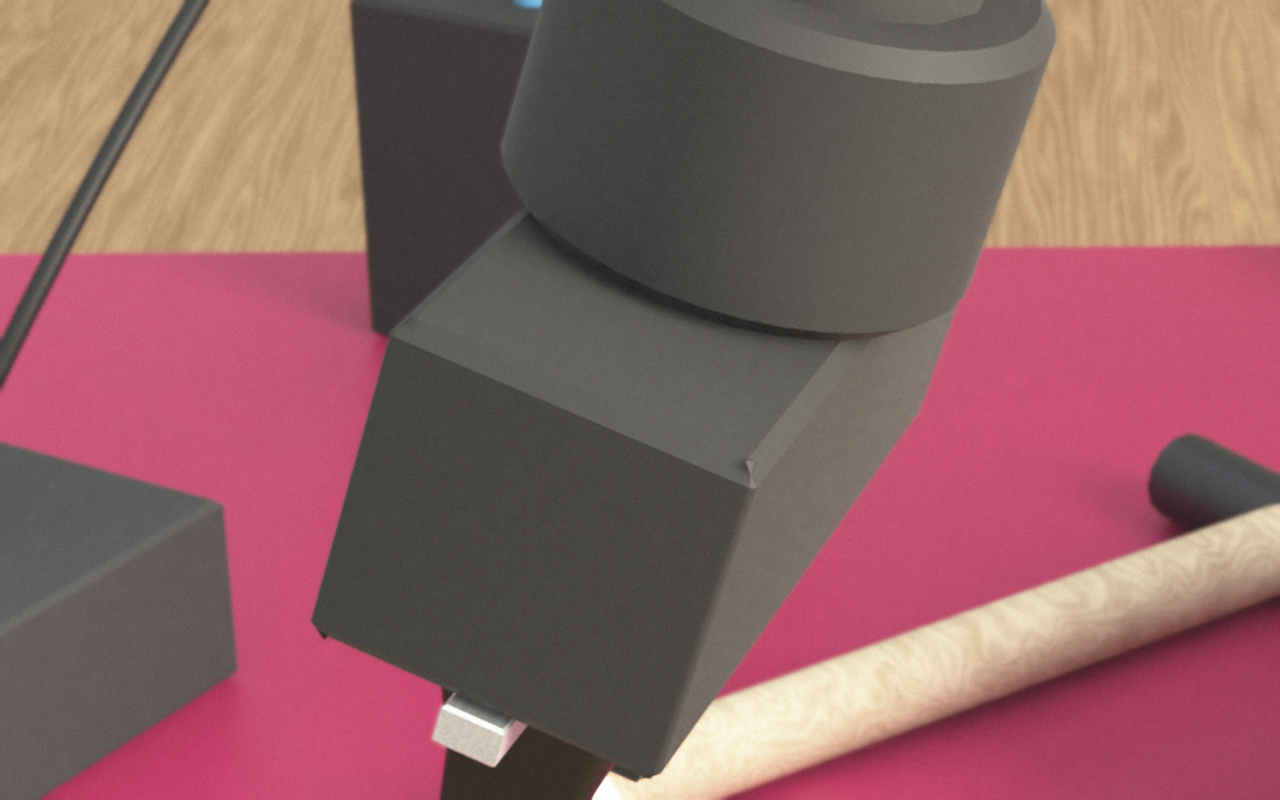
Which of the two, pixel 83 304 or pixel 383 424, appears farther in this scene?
pixel 83 304

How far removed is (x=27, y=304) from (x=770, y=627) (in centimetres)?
23.1

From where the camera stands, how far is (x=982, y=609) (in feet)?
3.578

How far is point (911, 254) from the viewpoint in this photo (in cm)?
51.4

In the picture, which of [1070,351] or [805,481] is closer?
[805,481]

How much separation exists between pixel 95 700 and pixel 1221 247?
0.493m

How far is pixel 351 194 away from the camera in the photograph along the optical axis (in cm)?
345.0

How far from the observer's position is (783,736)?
1.045 m

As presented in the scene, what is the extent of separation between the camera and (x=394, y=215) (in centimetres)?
132.2

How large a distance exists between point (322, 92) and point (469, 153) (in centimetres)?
242.3

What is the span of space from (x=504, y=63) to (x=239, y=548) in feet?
0.607

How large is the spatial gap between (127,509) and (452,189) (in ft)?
0.792

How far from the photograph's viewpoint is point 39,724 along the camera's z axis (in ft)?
3.462

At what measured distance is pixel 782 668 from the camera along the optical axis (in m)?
1.118

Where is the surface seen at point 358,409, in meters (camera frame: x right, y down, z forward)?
(-0.091, 0.003, 1.292)

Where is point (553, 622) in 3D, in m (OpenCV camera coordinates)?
(-0.011, 0.028, 0.501)

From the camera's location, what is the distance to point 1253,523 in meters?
1.133

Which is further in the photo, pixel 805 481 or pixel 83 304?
pixel 83 304

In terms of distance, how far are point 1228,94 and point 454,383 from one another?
3.170 metres

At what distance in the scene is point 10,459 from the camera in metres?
1.131

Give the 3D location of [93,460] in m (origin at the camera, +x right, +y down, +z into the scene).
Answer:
(-0.174, 0.019, 1.263)
